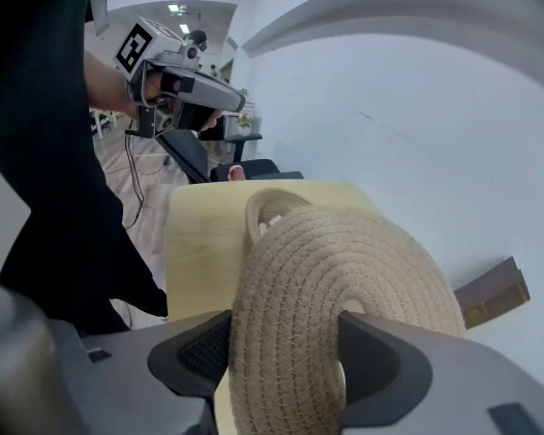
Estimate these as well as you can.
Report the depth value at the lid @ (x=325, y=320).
Its depth is about 0.077 metres.
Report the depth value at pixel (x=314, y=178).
Its depth is about 0.794 metres.
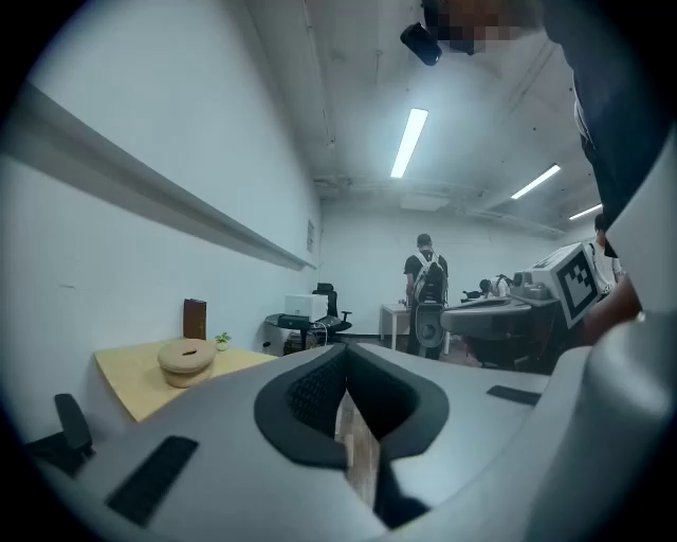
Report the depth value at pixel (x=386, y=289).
Its depth is about 3.267 metres.
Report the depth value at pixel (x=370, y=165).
Its depth is about 2.460 metres.
